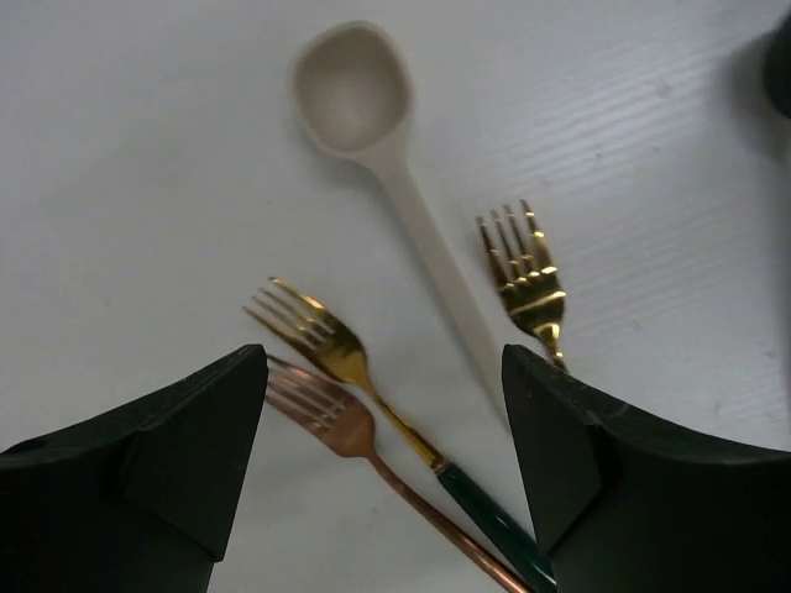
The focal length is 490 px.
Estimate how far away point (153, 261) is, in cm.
22.9
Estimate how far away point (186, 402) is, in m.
0.098
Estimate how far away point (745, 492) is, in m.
0.048
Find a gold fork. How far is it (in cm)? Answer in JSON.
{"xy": [528, 284], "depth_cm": 19.4}
